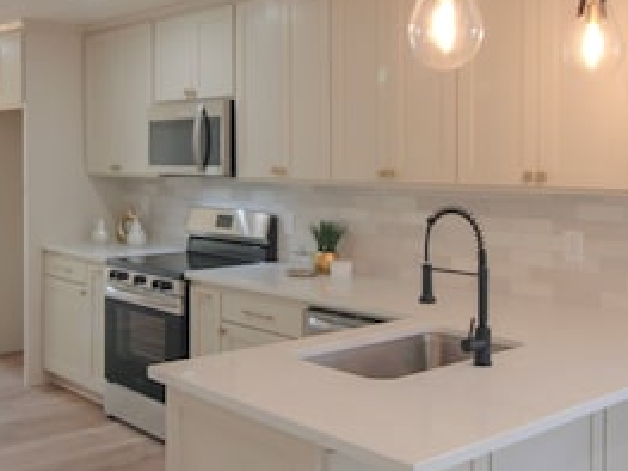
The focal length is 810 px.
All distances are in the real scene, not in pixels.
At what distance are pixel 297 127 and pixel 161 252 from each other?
1.53m

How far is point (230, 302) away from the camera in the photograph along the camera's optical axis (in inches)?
151

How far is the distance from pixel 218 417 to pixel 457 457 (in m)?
0.71

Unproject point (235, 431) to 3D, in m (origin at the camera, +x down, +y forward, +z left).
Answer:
(0.50, 2.09, 0.21)

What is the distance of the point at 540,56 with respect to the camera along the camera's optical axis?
2997 mm

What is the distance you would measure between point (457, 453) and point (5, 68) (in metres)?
4.63

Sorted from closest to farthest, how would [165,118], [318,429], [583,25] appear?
[318,429] → [583,25] → [165,118]

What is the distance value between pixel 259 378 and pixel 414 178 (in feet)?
5.14

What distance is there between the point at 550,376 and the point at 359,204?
201cm

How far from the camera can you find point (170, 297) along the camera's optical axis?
13.6 feet

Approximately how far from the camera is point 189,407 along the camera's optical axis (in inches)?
88.0

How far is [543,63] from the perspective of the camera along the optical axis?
2.99 m

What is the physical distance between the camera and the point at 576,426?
255 cm

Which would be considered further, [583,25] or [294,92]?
[294,92]

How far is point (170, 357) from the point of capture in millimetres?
4189

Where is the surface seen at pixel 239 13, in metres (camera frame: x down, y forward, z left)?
(-1.18, 4.24, 0.40)

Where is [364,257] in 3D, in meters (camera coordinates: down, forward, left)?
(0.10, 4.12, -0.24)

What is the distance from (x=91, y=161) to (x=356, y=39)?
249 centimetres

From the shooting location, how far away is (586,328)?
2.86 m

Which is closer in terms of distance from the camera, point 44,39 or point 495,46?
point 495,46

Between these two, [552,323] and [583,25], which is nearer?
[583,25]

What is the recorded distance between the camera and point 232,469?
6.92 feet

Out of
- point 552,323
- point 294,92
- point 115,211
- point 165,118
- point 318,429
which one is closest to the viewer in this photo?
point 318,429
